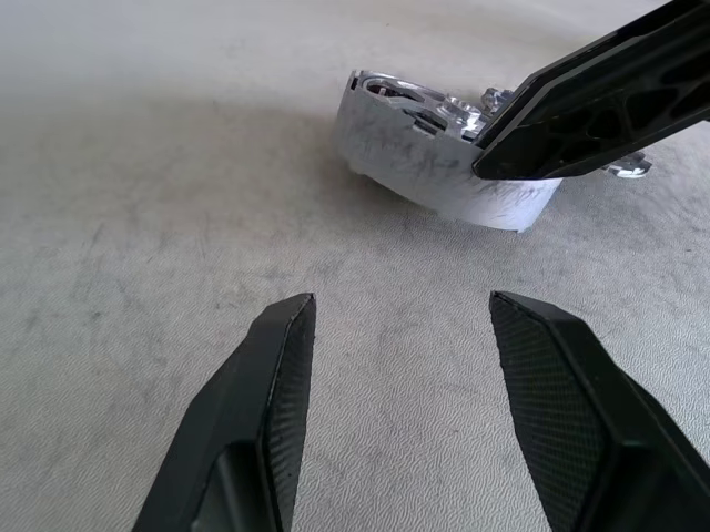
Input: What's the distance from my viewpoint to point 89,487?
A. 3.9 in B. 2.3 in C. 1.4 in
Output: A. 3.9 in
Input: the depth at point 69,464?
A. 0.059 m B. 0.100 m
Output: B. 0.100 m
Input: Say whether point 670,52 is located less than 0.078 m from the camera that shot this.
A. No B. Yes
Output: A. No
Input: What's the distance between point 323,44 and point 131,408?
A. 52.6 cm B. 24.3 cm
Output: B. 24.3 cm
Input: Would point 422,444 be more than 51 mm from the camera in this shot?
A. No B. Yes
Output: B. Yes
